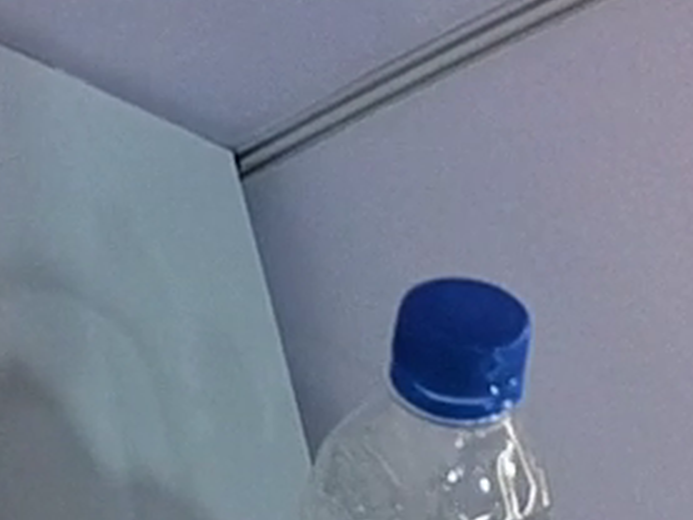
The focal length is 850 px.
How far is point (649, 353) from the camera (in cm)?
71.5
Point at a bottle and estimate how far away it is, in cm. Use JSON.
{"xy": [424, 518], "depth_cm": 19.5}
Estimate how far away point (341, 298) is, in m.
0.899
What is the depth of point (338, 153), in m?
0.921
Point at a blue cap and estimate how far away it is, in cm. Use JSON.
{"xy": [464, 331], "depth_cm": 17.5}
